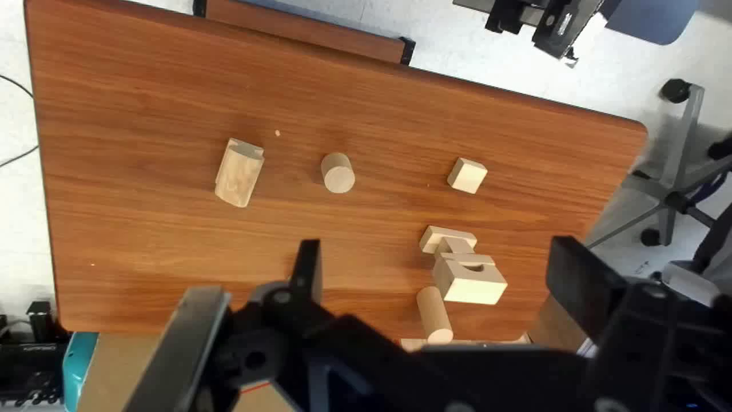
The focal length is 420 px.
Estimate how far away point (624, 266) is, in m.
1.64
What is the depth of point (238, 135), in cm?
37.7
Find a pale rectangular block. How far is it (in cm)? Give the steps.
Location: (469, 172)
Edge pixels: (460, 189), (474, 161)
Span in pixels = sqrt((474 - 460)^2 + (189 - 161)^2) = 31 px
Actual span ≈ 3.2 cm
Depth = focal length * actual span / span in pixels = 420 * 3.2 / 31 = 43.4 cm
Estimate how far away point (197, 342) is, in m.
0.09
